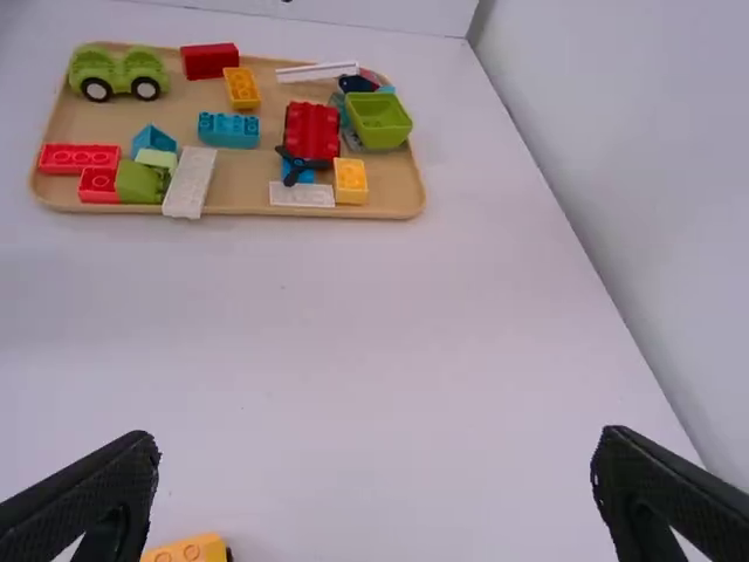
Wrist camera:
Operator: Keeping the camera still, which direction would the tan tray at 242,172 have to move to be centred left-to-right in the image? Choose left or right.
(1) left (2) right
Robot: 2
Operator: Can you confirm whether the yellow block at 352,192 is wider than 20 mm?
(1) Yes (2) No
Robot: 1
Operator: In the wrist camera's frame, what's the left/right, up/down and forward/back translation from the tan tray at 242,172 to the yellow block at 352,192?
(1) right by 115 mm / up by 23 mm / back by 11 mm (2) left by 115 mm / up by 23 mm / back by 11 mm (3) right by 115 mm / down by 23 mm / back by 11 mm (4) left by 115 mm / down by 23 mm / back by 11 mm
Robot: 3
